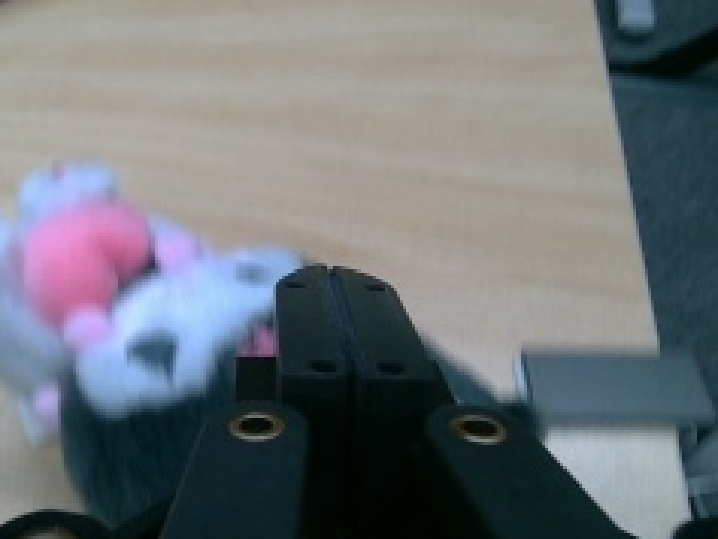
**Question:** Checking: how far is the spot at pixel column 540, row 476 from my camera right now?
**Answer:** 6.7 cm

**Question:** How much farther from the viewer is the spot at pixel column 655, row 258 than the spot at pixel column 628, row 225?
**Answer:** 89.6 cm

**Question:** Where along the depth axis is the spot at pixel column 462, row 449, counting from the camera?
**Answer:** 7.0 cm

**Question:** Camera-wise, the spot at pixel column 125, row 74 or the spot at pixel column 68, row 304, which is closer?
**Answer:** the spot at pixel column 68, row 304

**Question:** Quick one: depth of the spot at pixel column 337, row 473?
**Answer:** 8.0 cm

